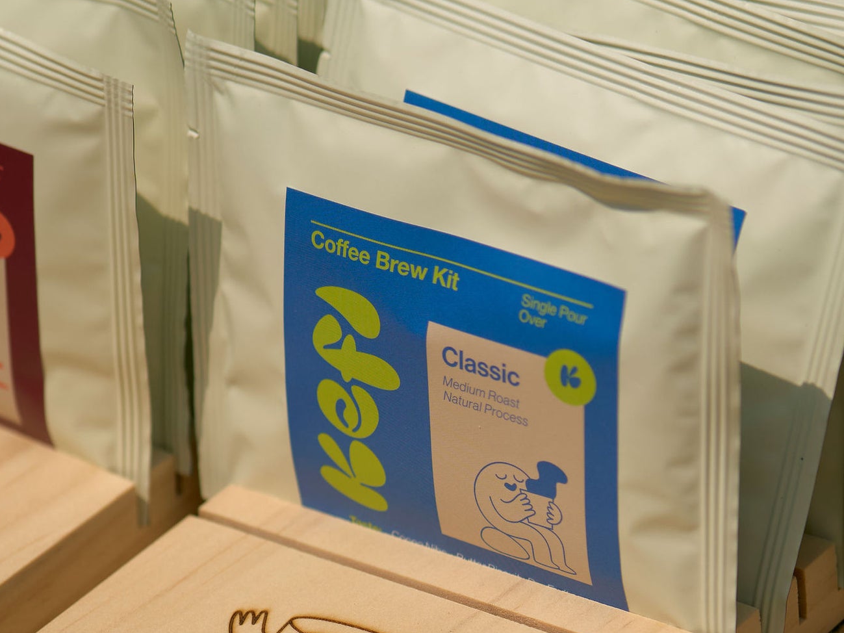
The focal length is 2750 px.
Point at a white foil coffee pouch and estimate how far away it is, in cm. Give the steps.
Pixel: (467, 338)
Edges: (194, 156), (735, 526)
Size in the image = sqrt((735 - 194)^2 + (526 - 156)^2) = 655 px
Actual size: about 12.9 cm
Distance = focal length * actual size / size in the image = 2750 * 12.9 / 655 = 54.2 cm
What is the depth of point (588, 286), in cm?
52.2
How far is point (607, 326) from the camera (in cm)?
52.1
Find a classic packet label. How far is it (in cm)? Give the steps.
Pixel: (454, 393)
Edges: (287, 192), (625, 606)
Size in the image = sqrt((625 - 287)^2 + (606 - 192)^2) = 534 px
Actual size: about 10.6 cm
Distance = focal length * actual size / size in the image = 2750 * 10.6 / 534 = 54.6 cm
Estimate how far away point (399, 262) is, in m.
0.545
